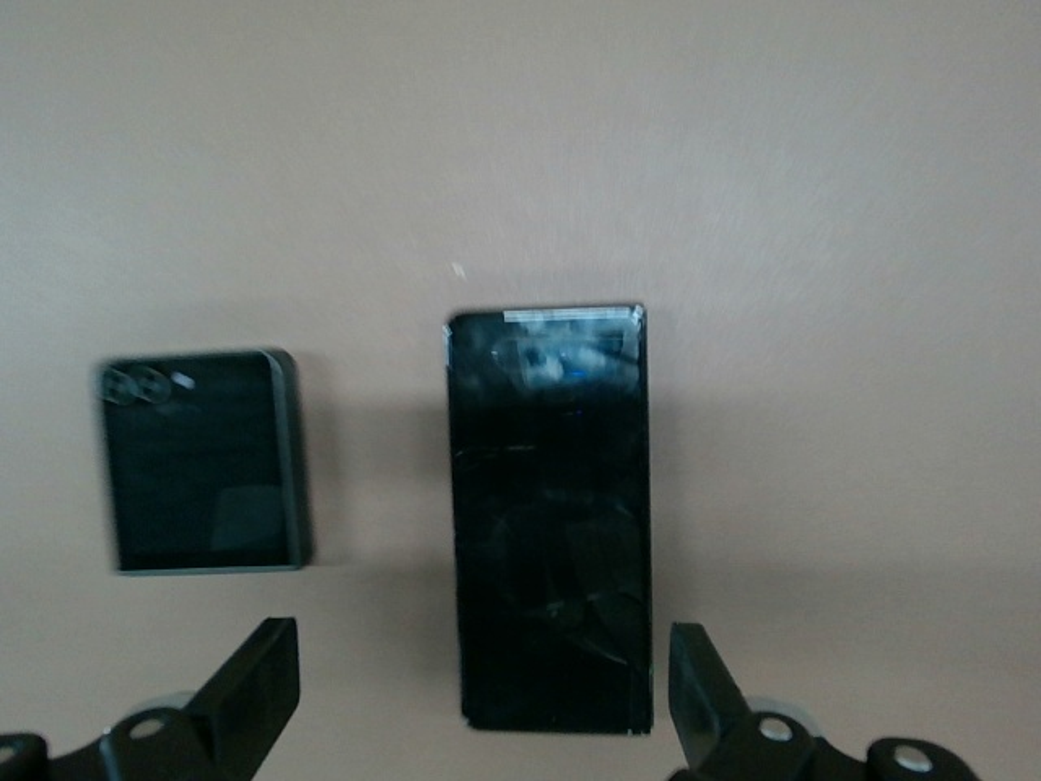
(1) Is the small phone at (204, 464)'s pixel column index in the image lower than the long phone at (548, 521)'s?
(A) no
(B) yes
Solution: B
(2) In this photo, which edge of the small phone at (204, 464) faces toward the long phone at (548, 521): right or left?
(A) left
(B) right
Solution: B
